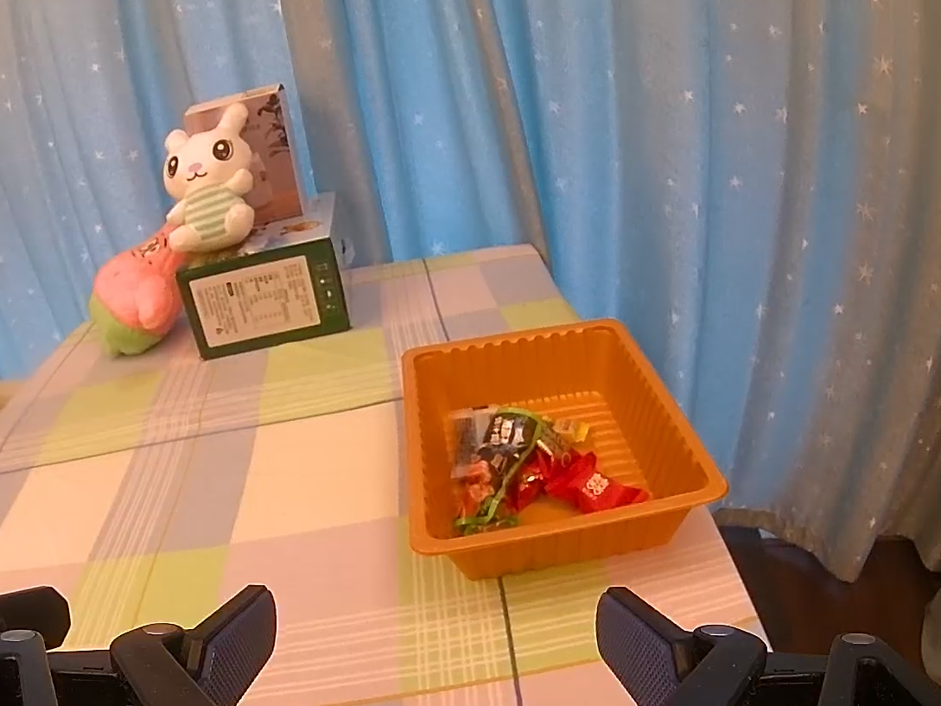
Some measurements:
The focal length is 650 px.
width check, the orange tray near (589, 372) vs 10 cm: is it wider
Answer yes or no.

Yes

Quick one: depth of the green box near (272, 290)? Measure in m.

0.759 m

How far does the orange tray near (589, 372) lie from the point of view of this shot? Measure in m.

0.615 m

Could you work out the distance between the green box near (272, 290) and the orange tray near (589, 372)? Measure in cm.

39.4 cm

